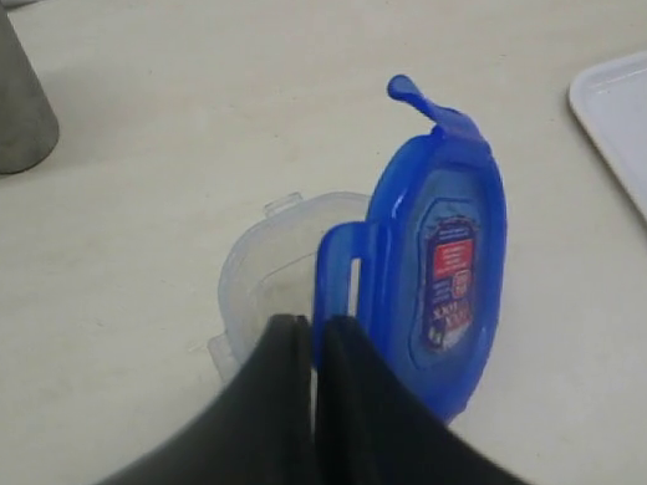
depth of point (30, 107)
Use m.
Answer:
About 0.40 m.
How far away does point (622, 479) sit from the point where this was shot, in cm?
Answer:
About 34 cm.
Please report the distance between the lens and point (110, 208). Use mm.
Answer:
About 418 mm.
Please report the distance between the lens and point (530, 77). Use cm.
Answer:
About 46 cm.
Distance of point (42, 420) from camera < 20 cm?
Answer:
Nope.
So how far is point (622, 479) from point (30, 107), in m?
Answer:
About 0.42 m.
